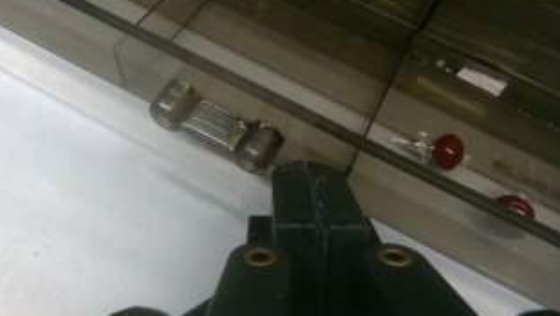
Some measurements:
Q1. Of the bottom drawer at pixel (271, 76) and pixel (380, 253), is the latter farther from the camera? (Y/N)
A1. N

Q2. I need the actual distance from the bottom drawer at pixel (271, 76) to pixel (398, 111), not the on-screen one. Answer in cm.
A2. The distance is about 4.5 centimeters.

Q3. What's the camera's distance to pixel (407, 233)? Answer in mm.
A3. I'd say 99 millimeters.

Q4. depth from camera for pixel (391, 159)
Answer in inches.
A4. I'd say 3.1 inches.

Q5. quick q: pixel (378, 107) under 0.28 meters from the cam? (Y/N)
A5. Y

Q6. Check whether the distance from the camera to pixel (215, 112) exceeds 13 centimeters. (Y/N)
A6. N

